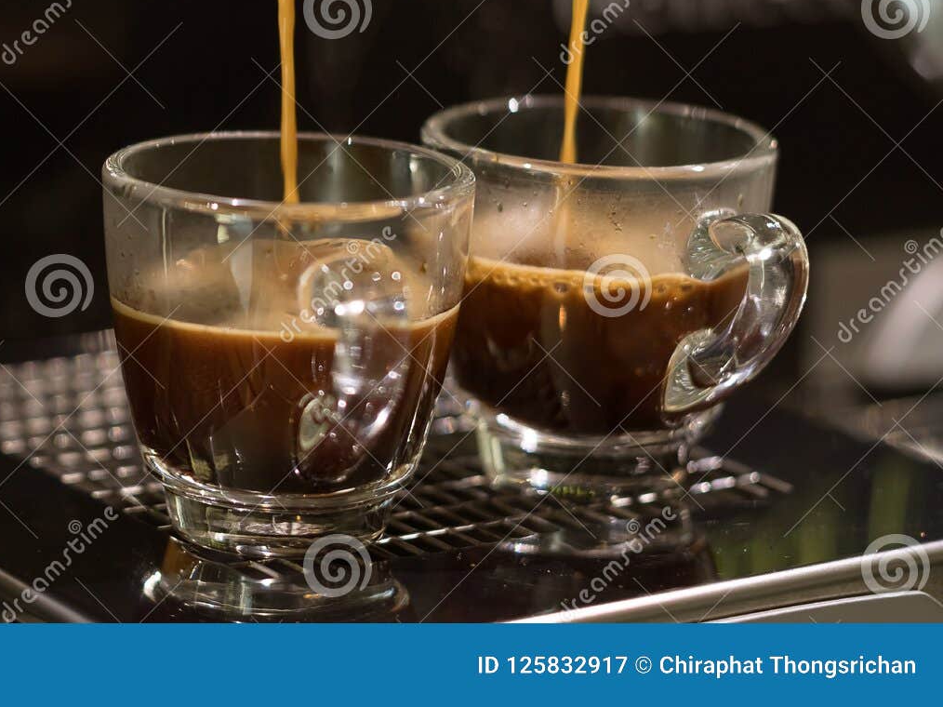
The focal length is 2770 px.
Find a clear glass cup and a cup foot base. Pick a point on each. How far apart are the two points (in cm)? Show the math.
Clear glass cup: at (285, 326), depth ~ 45.3 cm
Cup foot base: at (272, 518), depth ~ 46.5 cm
Difference in the image plane ~ 3.3 cm
Depth difference = 46.5 - 45.3 = 1.2 cm
Total distance = sqrt(difference in the image plane**2 + depth difference**2) = sqrt(3.3**2 + 1.2**2) = 3.5 cm
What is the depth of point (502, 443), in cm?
51.5
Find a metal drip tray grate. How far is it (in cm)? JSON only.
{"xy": [116, 469], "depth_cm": 50.4}
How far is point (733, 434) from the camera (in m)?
0.531
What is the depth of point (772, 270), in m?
0.485
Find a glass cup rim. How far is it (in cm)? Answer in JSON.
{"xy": [288, 208], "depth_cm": 44.9}
